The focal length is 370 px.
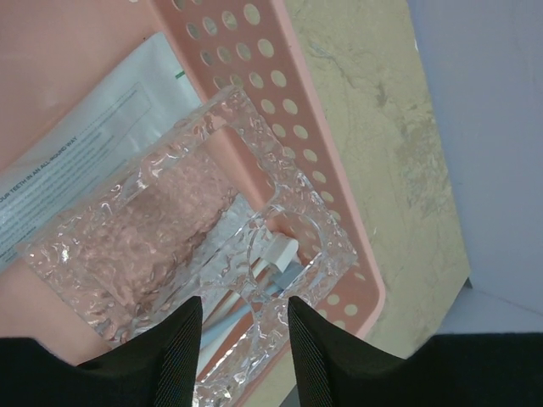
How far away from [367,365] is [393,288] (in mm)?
404

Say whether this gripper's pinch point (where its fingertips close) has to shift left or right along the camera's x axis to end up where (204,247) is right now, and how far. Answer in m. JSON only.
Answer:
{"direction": "left", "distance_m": 0.034}

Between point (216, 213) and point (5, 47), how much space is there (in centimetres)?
14.4

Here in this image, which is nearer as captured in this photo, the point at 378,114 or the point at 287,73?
the point at 287,73

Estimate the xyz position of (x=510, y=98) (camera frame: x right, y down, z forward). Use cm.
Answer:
(22.4, -9.8, 35.7)

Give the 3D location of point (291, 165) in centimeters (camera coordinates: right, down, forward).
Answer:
(1.1, -2.1, 21.0)

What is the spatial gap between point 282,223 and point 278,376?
0.106m

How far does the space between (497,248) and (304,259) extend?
0.382m

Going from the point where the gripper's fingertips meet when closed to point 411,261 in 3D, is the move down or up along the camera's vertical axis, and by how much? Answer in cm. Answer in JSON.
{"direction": "down", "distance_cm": 3.4}

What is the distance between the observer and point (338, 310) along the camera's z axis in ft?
0.861

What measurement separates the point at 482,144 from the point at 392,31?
17.4cm

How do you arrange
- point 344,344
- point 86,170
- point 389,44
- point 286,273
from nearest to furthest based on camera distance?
point 344,344 → point 86,170 → point 286,273 → point 389,44

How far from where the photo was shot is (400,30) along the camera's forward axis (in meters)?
0.340

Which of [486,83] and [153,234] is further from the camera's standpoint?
[486,83]

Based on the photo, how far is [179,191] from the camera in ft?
0.739

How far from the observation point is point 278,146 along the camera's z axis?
0.205 metres

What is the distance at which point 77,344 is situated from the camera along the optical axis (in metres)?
0.203

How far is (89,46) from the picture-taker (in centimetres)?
17.5

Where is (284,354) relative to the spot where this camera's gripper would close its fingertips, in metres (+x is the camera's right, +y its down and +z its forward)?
(0.019, 0.067, 0.108)

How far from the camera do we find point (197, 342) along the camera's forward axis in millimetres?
115

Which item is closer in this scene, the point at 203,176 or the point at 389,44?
the point at 203,176

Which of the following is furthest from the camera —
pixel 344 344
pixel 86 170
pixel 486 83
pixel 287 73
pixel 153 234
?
pixel 486 83

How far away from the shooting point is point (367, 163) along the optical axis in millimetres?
353

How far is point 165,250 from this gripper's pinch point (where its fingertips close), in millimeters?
99

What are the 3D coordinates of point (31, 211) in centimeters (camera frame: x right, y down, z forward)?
(-11.4, 0.4, 16.8)

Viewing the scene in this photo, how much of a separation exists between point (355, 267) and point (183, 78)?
162mm

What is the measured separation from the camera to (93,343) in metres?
0.210
